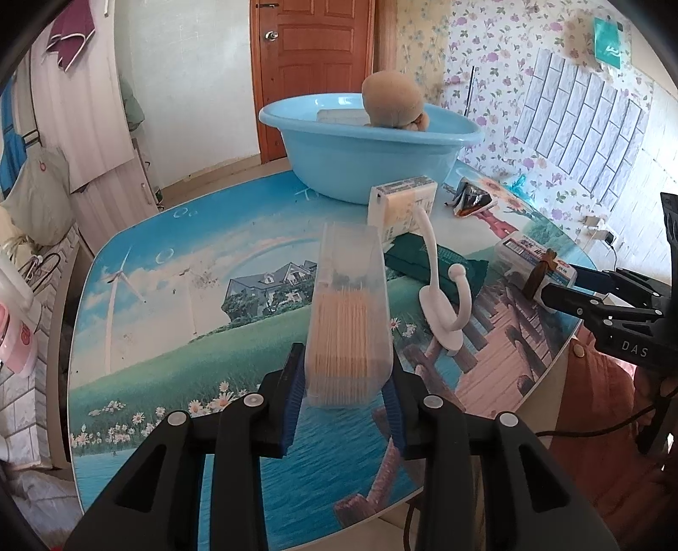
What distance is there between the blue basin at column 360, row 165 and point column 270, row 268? approximately 11.1 centimetres
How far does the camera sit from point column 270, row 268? approximately 19.5 centimetres
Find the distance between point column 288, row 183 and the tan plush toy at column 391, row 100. approximately 18.2 centimetres
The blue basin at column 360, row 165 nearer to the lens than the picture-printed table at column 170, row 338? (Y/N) N
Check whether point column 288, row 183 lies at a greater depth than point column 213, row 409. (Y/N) Y
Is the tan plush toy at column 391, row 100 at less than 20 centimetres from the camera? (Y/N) Y
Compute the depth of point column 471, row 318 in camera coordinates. approximately 16.5 centimetres
